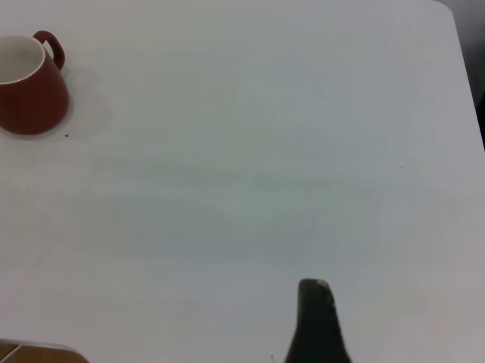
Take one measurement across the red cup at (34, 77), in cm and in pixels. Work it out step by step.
Physical span ≈ 11.2 cm
Opposite edges: (34, 35), (34, 133)
Span in pixels = 133 - 35 = 98 px
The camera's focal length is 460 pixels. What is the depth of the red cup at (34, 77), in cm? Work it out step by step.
Distance = focal length · physical span / span in pixels = 460 · 11.2 / 98 = 52.6 cm
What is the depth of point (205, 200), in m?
0.526
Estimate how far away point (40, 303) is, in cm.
46.3
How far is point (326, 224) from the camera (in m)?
0.516
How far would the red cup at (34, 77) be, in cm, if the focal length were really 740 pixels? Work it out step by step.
Distance = focal length · physical span / span in pixels = 740 · 11.2 / 98 = 84.6 cm
